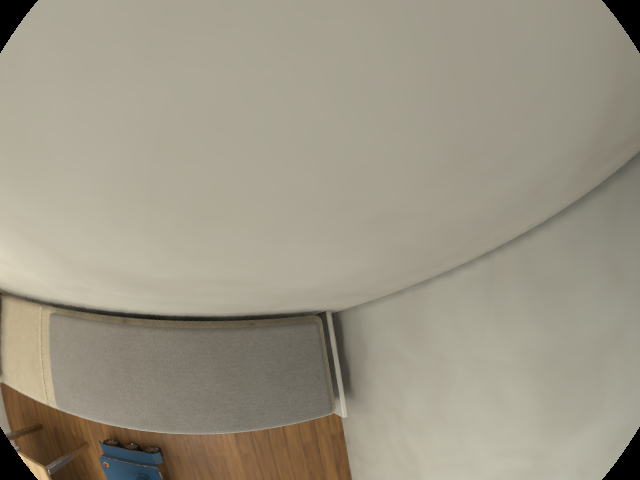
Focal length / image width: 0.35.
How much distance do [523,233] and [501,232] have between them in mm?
222

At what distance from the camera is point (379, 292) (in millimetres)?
1085

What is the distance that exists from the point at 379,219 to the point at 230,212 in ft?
0.660

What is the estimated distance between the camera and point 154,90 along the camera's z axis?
0.296 feet

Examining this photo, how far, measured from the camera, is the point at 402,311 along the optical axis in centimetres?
114.1

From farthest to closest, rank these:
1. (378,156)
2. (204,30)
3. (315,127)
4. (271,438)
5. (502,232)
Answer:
(271,438), (502,232), (378,156), (315,127), (204,30)

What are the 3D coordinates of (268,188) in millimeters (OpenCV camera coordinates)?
(-51, -51, 211)

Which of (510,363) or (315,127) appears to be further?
(510,363)

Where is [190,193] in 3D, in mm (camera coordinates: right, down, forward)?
(-128, -46, 192)

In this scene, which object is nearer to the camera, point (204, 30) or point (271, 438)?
point (204, 30)

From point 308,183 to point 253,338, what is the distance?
3.636ft

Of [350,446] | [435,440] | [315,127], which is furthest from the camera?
[350,446]

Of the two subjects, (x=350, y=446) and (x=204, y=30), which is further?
(x=350, y=446)

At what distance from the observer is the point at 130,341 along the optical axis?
0.785m

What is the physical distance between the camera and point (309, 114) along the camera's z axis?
0.459ft

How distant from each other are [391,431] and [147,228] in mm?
1673

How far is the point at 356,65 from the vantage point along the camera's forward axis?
0.350 feet

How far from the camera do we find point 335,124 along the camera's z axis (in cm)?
15.1

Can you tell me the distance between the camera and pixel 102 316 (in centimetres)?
81.0

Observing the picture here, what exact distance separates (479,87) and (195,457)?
2367mm

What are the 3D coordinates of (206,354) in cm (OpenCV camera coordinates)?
(-58.8, 59.3, 94.8)

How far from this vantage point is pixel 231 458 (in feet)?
3.600

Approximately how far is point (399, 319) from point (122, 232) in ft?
4.155
